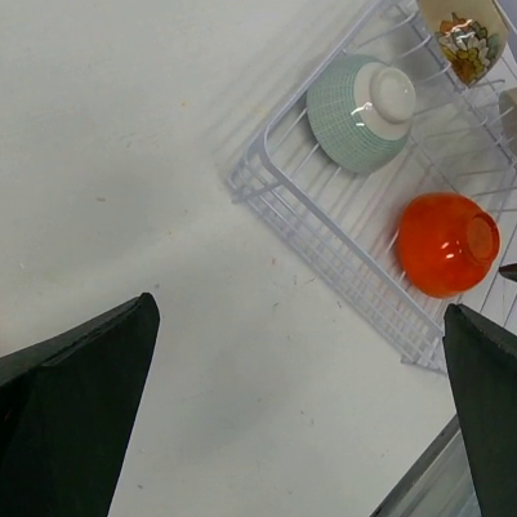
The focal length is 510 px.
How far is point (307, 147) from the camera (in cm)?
47.9
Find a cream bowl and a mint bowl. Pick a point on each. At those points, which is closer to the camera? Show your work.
Cream bowl: at (463, 26), depth ≈ 47.9 cm
Mint bowl: at (346, 115), depth ≈ 43.2 cm
Compare the depths: 43.2 < 47.9
Closer: mint bowl
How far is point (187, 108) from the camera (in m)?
0.415
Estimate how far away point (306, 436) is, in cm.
43.5
